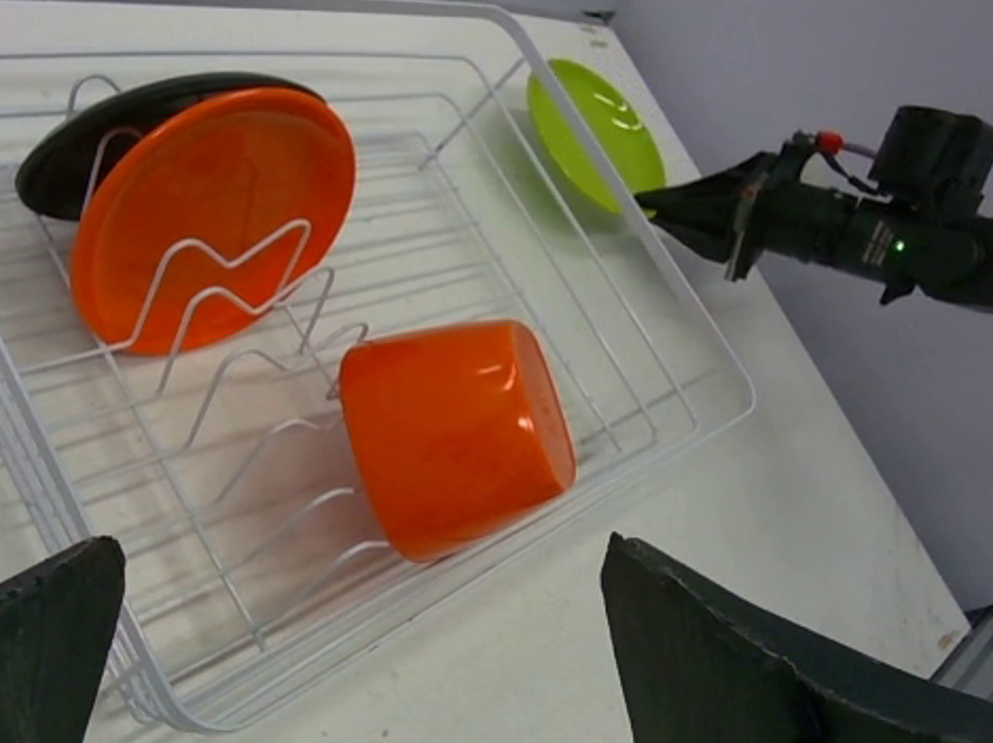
fingertips to the black plate @ (53, 174) under 0.1 m? Reply YES or NO.
=> NO
With a tolerance of 0.043 m, is the gripper pointed at the orange plate @ (250, 161)? Reply YES or NO.
=> NO
find the forward offset of the orange plate @ (250, 161) from the fingertips along the tool axis
Report lengths in m.
=> approx. 0.26 m
How far left or right should I steer the arm to line up with the dish rack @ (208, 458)? Report lengths in m.
=> left: 0.09 m
How much reach is still needed along the approach axis to get level with the dish rack? Report lengths in m.
=> approx. 0.20 m
